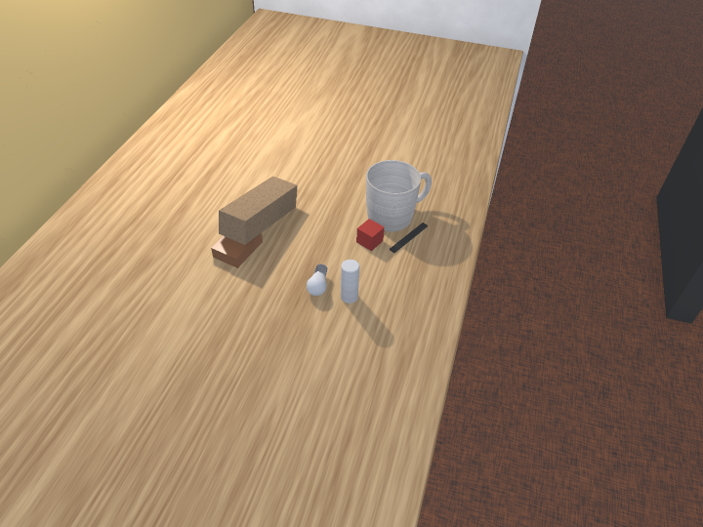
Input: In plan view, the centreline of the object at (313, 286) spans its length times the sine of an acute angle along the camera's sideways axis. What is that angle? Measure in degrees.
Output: 9 degrees.
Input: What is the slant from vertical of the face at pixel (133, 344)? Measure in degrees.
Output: 90 degrees.
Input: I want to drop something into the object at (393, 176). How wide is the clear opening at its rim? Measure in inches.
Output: 3.0 inches.
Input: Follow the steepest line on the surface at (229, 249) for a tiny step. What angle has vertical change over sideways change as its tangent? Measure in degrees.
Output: 1 degree.
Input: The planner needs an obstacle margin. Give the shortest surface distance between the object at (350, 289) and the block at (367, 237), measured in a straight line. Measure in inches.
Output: 3.3 inches.
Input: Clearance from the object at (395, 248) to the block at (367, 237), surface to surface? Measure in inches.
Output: 0.7 inches.
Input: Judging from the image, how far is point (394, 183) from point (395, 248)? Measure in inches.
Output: 4.5 inches.
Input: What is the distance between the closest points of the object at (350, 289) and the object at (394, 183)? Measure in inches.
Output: 5.0 inches.
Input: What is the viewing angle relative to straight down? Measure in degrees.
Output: 44 degrees.
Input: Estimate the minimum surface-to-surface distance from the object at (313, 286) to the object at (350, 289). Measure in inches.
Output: 0.8 inches.
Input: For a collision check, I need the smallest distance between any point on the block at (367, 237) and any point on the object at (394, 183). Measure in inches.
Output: 0.5 inches.
